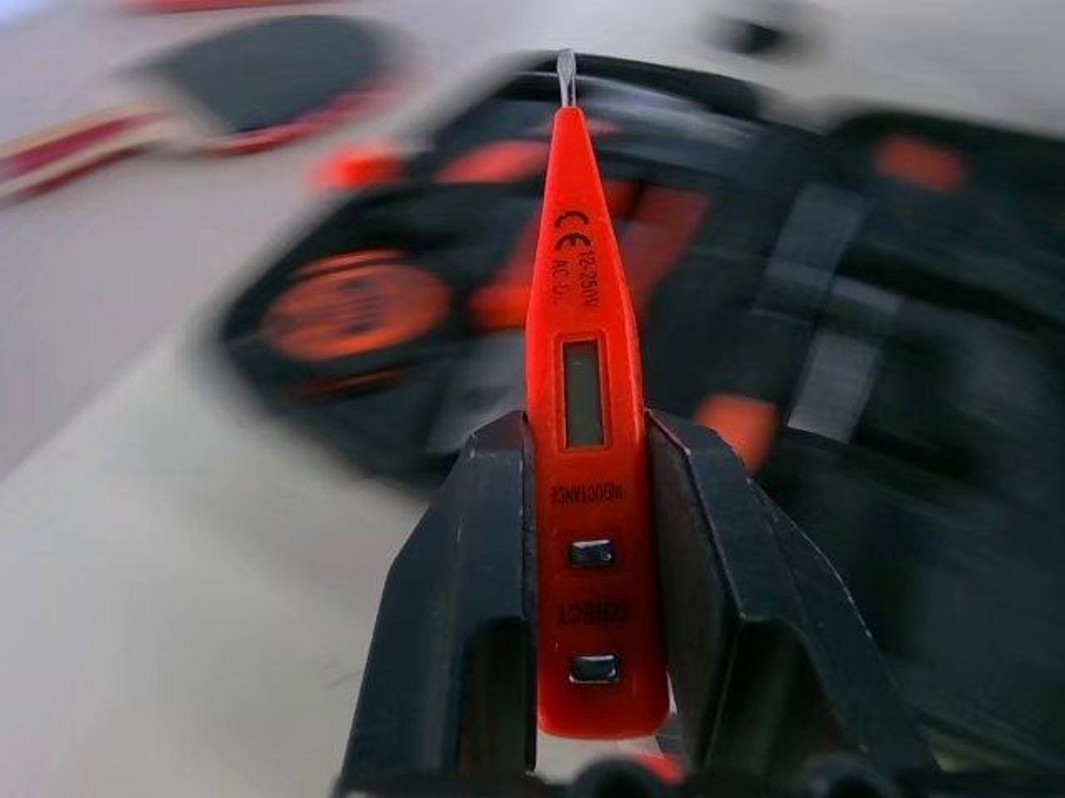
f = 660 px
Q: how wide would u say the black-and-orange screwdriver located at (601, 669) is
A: Probably around 1.6 cm.
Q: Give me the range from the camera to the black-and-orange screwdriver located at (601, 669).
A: Close to 8.0 cm.
